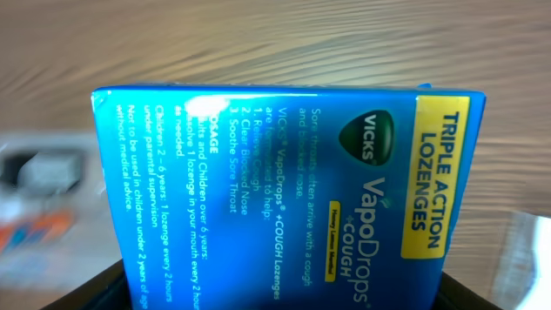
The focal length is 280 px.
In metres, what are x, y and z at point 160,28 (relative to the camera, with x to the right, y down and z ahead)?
(-0.142, -0.157, 0.346)

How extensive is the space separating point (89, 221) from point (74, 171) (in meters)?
0.07

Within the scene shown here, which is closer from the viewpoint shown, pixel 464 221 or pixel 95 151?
pixel 464 221

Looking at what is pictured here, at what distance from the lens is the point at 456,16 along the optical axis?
11.34 inches

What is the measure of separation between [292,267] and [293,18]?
0.31 m

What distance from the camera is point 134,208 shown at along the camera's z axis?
0.06m

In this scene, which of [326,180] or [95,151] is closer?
[326,180]

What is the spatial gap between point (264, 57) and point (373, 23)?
124 millimetres

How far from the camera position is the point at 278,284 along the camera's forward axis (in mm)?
62

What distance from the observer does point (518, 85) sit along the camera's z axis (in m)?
0.28

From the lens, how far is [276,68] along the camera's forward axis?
1.047 ft

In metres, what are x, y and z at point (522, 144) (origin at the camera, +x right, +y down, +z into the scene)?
(0.241, -0.010, 0.275)

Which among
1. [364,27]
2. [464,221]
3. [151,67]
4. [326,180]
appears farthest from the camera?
[151,67]

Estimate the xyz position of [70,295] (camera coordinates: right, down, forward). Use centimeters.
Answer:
(-4.5, 3.0, 6.0)

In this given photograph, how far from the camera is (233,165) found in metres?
0.06

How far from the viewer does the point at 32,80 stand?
37.6cm

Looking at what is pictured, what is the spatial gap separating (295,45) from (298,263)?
0.29 meters

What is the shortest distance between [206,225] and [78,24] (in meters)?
0.43

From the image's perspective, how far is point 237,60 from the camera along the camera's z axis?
0.33 metres

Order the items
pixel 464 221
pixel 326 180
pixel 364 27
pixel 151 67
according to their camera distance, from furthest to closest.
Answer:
pixel 151 67, pixel 364 27, pixel 464 221, pixel 326 180

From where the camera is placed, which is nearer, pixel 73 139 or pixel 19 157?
pixel 19 157

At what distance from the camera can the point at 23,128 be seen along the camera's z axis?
14.80 inches

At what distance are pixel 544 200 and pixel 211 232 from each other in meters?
0.34
